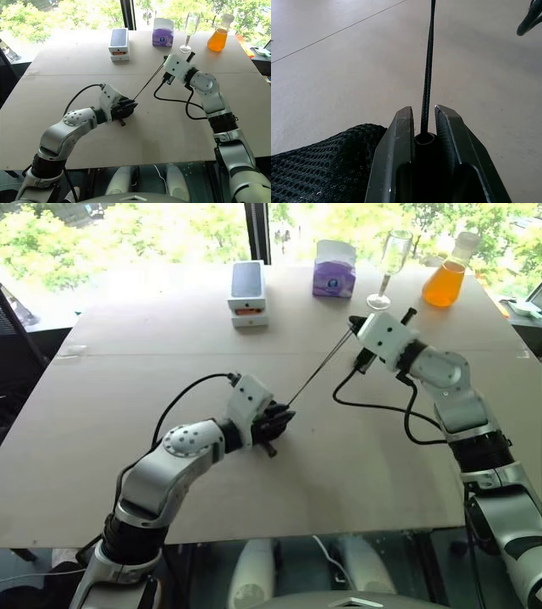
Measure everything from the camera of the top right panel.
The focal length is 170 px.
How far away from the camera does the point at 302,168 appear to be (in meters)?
0.100

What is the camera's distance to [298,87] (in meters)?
0.192

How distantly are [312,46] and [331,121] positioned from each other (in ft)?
0.460

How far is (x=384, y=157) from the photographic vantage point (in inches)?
2.38

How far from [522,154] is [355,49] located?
8.65 inches

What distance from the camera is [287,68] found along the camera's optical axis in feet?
0.698

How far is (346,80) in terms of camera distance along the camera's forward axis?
19.4cm

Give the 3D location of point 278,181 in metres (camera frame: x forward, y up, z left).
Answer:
(0.098, -0.048, 0.076)

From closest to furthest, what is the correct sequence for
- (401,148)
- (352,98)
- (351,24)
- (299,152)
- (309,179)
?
(401,148) < (309,179) < (299,152) < (352,98) < (351,24)

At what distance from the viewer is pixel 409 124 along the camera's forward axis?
73 millimetres

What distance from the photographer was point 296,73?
205 mm

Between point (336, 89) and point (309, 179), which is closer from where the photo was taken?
point (309, 179)

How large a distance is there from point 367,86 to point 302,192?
0.121 m

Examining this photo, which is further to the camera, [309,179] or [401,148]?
[309,179]

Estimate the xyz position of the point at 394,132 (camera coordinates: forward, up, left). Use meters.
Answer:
(0.069, -0.013, 0.005)

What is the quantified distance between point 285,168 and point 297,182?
0.025m

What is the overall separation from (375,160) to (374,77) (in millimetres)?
145

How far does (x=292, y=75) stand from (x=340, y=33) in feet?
0.318

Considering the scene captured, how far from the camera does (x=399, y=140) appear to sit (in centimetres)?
6.4

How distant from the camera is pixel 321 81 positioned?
195 mm

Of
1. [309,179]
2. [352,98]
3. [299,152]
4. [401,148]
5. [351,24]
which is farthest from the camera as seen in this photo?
[351,24]

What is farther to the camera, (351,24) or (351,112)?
(351,24)

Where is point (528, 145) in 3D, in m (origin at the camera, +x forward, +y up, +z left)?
(0.134, -0.036, -0.100)
